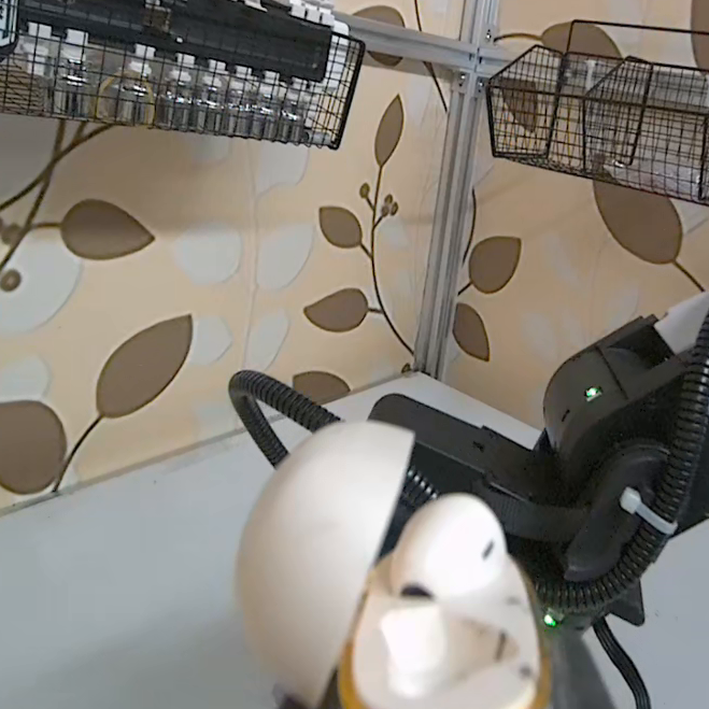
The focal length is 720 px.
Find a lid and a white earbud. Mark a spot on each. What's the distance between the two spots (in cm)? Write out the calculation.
Lid: pixel (331, 494), depth ≈ 8.4 cm
White earbud: pixel (453, 543), depth ≈ 8.6 cm
Difference across the image ≈ 1.5 cm
Depth difference = 8.6 - 8.4 = 0.2 cm
Total distance = sqrt(difference across the image^2 + depth difference^2) = sqrt(1.5^2 + 0.2^2) = 1.5 cm
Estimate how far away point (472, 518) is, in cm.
8.9
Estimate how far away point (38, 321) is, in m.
0.611
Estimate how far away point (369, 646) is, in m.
0.076
